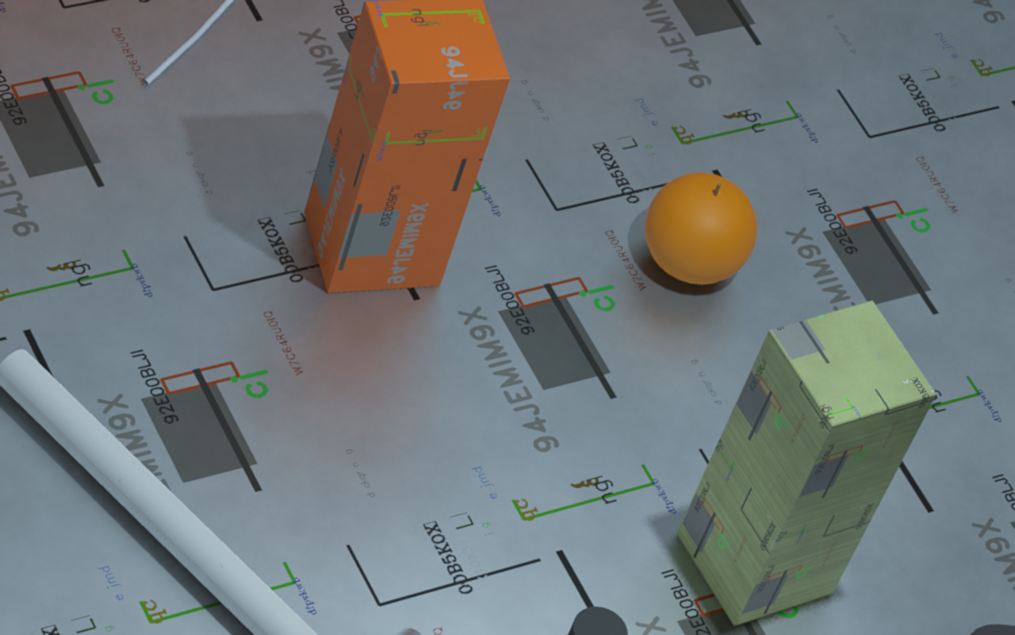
Is the separation between the spot at pixel (664, 419) and the camera under 4 feet? Answer yes or no.
Answer: no
What's the spatial distance between the box at (804, 461) and the spot at pixel (915, 350)? Tell me briefly.
Answer: Around 1 foot.
I want to know how far the box at (804, 461) is from the camera. Tell me briefly.
Answer: Around 7 feet.
